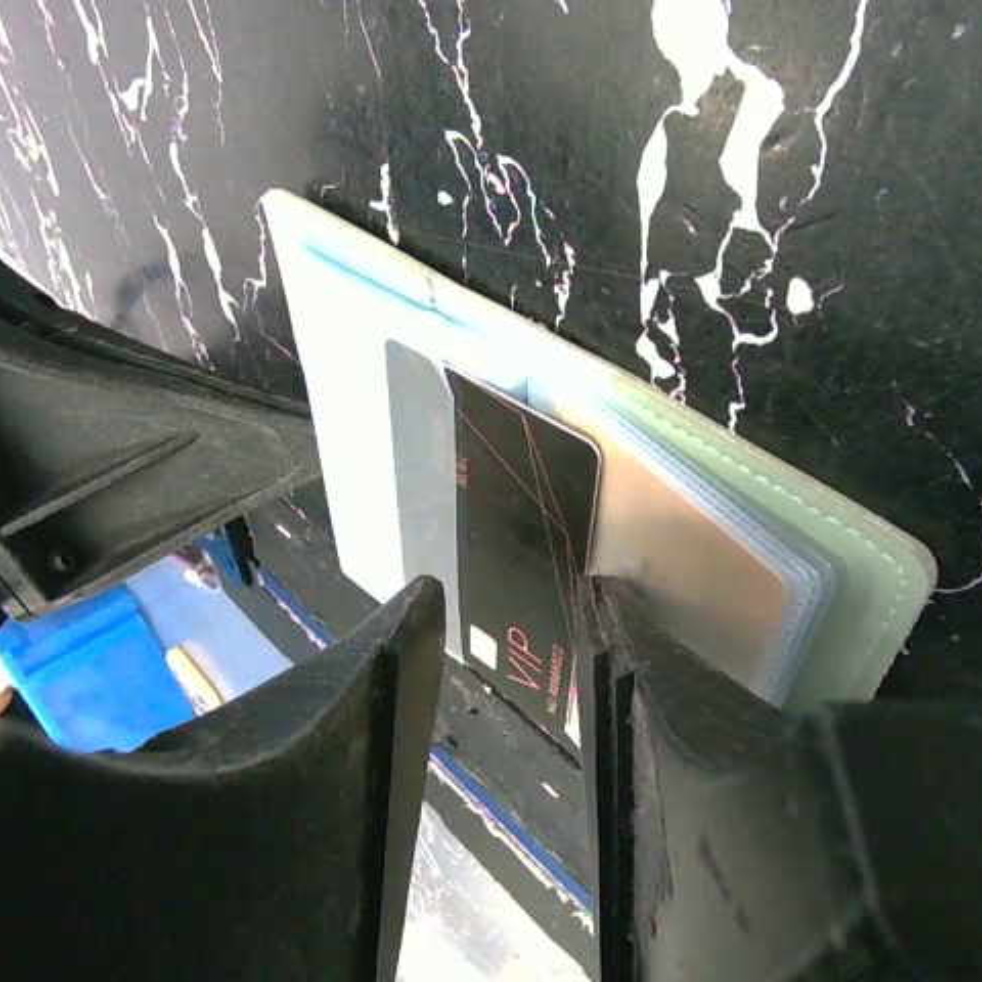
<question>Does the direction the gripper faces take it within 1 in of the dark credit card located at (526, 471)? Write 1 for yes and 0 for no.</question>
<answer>1</answer>
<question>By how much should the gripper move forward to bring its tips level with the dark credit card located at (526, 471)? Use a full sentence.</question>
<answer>The remaining forward travel before the fingers are even with the dark credit card located at (526, 471) is 0.7 in.</answer>
